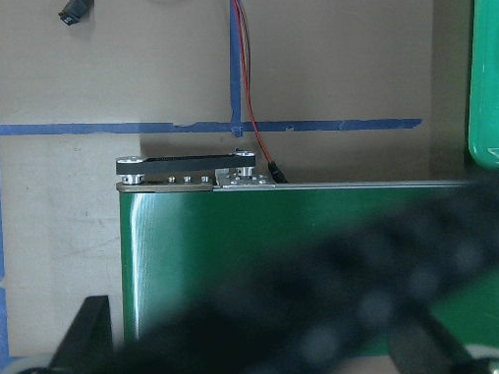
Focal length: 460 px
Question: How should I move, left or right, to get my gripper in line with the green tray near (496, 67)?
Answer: right

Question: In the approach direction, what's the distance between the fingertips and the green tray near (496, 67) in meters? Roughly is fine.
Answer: about 0.31 meters

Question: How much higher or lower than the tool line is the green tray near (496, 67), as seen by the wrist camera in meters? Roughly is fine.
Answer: 0.10 meters up

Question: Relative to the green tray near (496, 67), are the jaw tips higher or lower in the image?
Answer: lower

